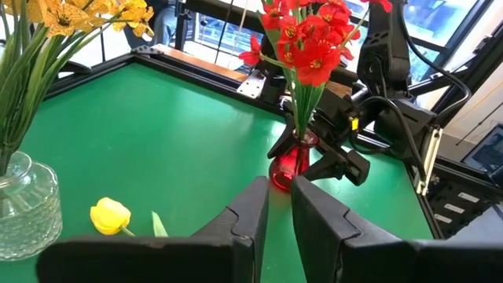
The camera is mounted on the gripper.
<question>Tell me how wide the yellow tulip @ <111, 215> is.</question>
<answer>~4 cm.</answer>
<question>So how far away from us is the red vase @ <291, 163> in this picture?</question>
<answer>~39 cm.</answer>
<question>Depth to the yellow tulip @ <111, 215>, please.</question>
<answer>~29 cm.</answer>
